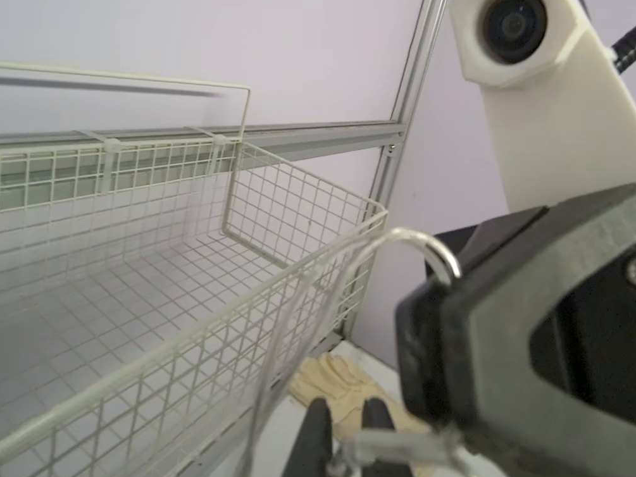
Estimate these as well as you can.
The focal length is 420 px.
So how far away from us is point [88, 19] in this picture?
Looks like 251 millimeters.

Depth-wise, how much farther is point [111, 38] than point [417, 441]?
That's about 192 millimeters.

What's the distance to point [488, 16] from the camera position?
Approximately 124 millimeters.

